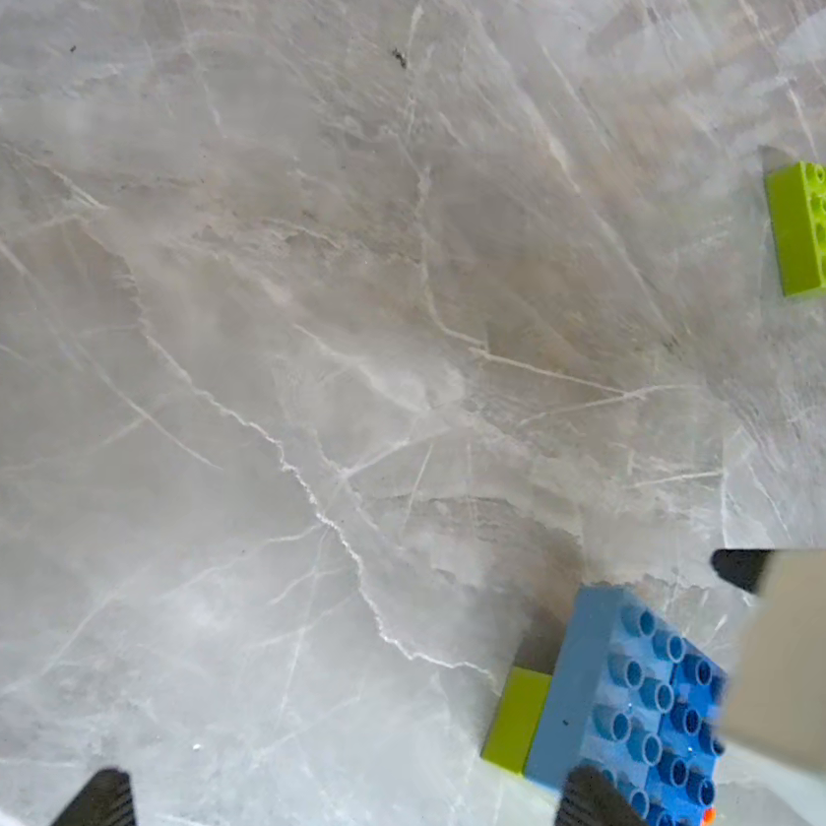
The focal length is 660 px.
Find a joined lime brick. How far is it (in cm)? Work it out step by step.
Location: (805, 209)
Edge pixels: (800, 162), (821, 291)
Span in the image = sqrt((821 - 800)^2 + (291 - 162)^2) = 131 px
Physical span: about 6.6 cm
Distance from the camera = focal length * physical span / span in the image = 660 * 6.6 / 131 = 33.3 cm
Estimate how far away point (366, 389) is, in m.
0.223
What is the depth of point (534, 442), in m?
0.257
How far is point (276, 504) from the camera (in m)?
0.202
